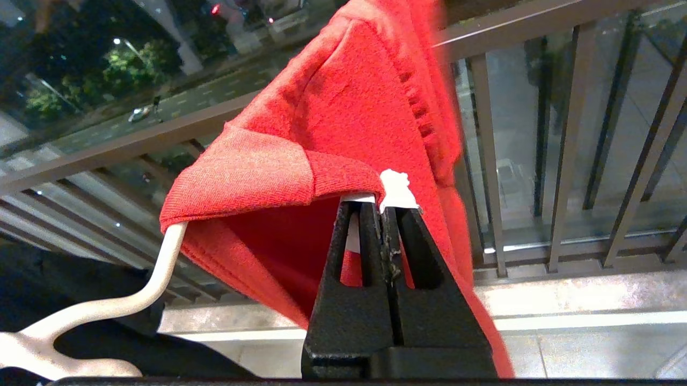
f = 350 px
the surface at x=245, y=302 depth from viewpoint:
133.0 centimeters
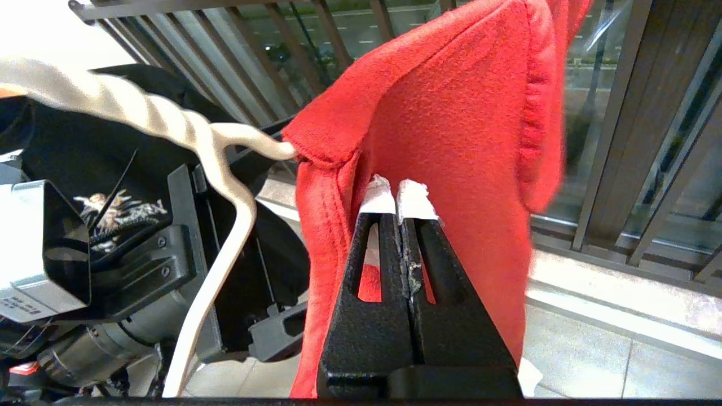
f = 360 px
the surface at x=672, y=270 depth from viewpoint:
89.3 centimeters
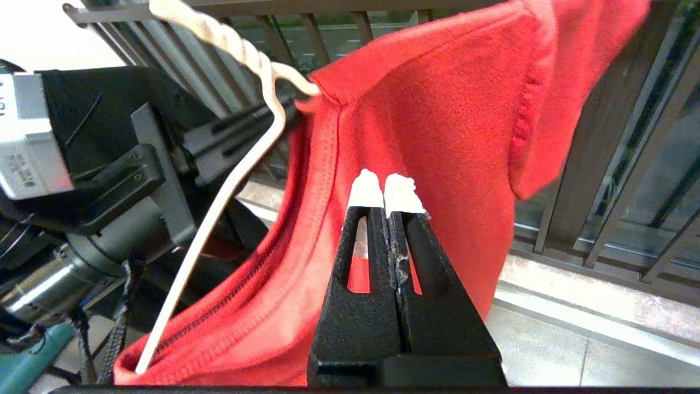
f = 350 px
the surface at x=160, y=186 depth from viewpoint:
20.4 centimeters
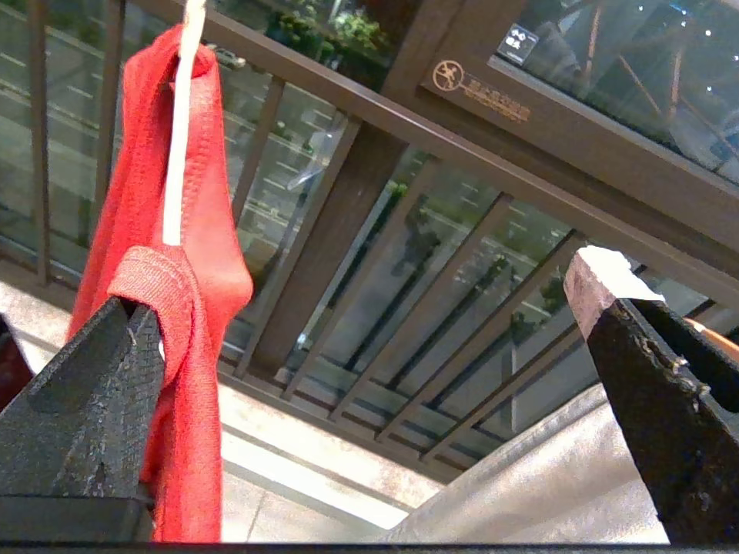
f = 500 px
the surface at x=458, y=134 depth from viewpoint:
71.6 centimeters
